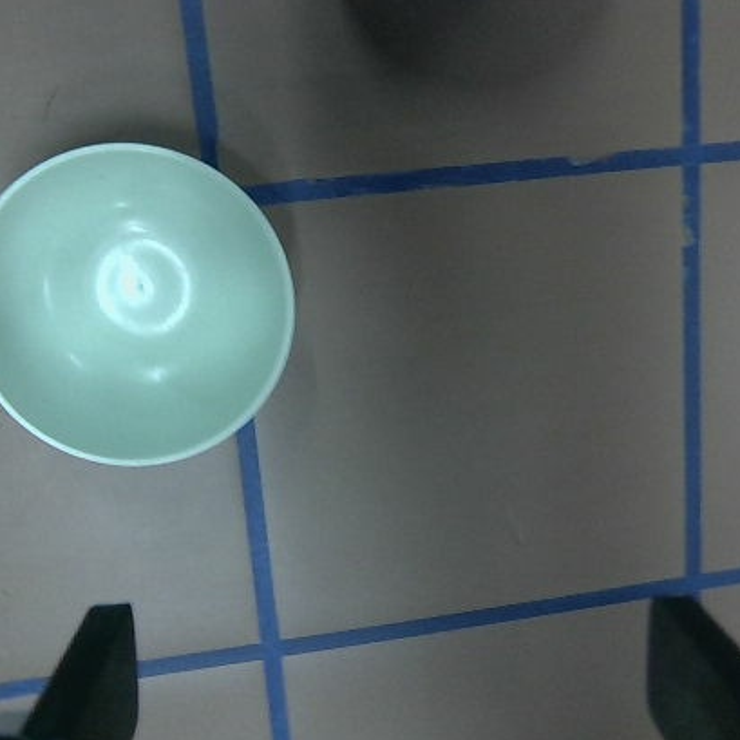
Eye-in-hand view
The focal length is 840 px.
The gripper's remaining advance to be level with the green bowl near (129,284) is 24.6 cm.
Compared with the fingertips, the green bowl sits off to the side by 10.6 cm left.
